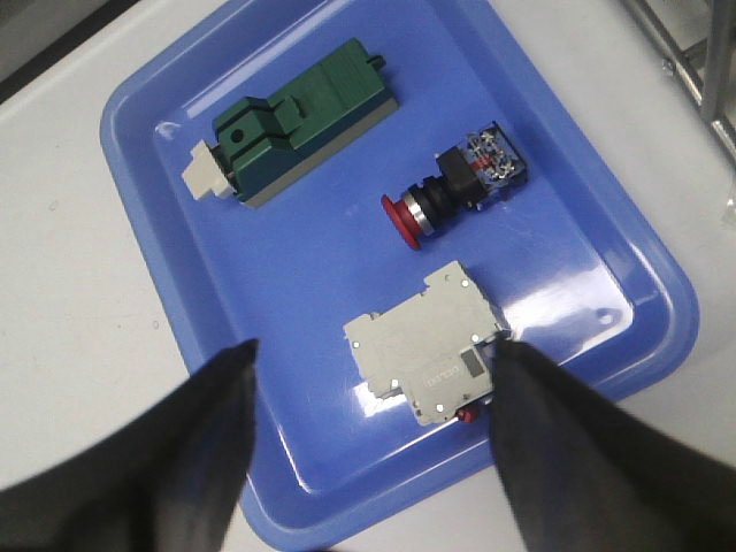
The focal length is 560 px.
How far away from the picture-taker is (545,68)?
0.34 metres

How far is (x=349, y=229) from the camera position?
35.5 cm

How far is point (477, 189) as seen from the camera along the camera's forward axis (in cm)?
30.3

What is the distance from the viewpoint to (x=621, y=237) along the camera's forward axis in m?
0.28

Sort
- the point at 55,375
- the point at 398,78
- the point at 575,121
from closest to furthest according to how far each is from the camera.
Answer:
1. the point at 575,121
2. the point at 398,78
3. the point at 55,375

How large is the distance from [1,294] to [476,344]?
380mm

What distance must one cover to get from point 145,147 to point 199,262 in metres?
0.10

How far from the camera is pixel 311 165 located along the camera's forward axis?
0.36 metres

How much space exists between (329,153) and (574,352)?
18.8 cm

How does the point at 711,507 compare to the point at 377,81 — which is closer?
the point at 711,507

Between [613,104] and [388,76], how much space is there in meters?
0.14

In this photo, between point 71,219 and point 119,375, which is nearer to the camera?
point 119,375

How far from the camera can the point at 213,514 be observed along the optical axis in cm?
9.1

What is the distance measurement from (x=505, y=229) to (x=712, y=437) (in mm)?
144

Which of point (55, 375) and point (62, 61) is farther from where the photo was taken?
point (62, 61)

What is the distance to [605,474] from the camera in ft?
0.24

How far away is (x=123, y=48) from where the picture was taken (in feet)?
1.46

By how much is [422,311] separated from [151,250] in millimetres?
188

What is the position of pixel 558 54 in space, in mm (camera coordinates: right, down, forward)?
(111, -115, 334)

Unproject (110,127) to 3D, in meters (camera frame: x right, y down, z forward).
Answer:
(-0.179, -0.086, 0.395)

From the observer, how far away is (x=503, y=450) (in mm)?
109

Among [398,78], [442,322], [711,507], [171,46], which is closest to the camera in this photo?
[711,507]

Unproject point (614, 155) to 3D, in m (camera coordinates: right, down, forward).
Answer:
(0.136, -0.052, 0.314)
